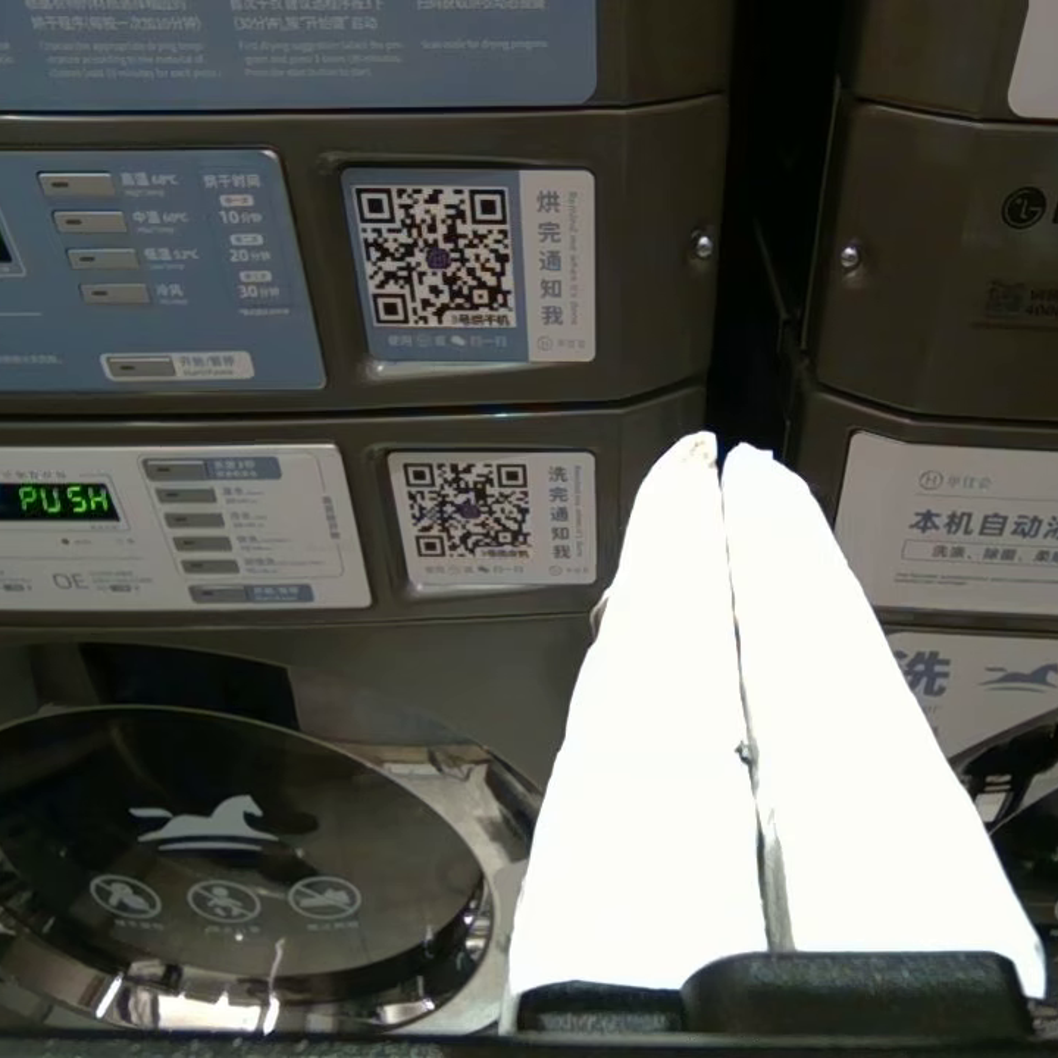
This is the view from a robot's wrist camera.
the QR sticker seen at [431, 225] width ... 6.2 centimetres
the QR sticker seen at [431, 225] observed depth ... 38.8 centimetres
